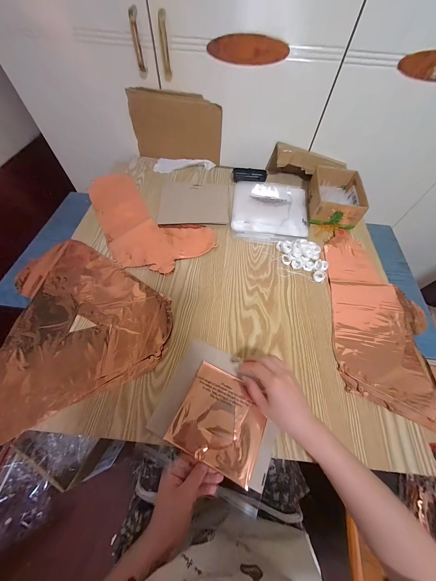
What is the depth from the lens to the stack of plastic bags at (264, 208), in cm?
59.4
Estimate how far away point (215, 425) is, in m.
0.336
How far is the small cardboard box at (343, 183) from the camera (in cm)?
60.2
